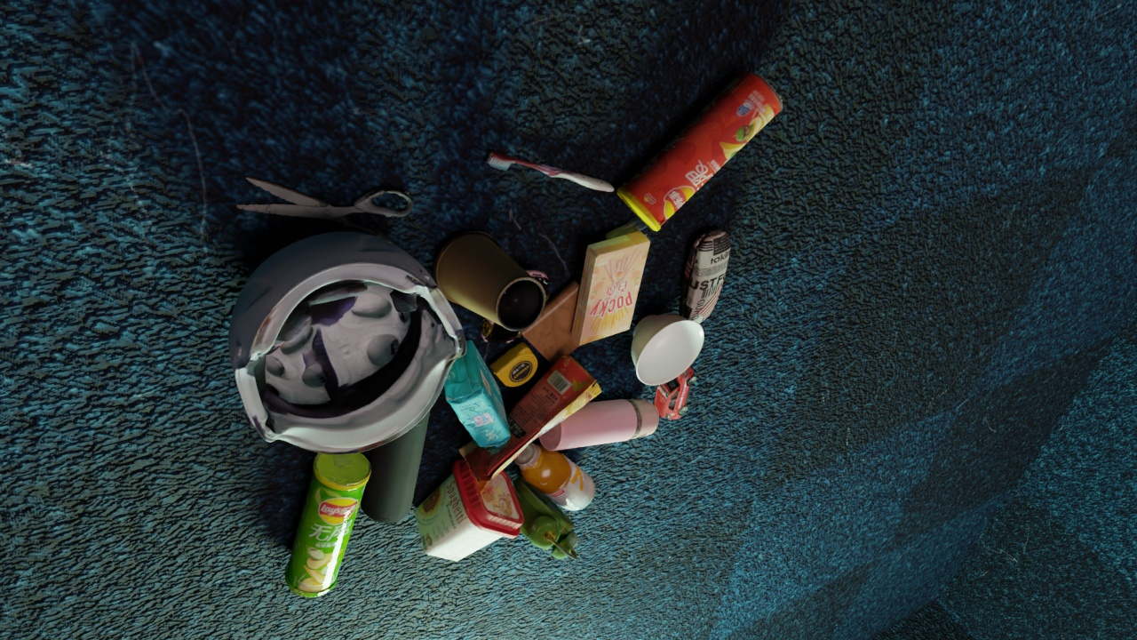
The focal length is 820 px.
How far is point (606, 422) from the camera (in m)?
1.219
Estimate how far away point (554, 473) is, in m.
1.228
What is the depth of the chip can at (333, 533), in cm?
106.3
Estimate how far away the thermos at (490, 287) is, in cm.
91.3
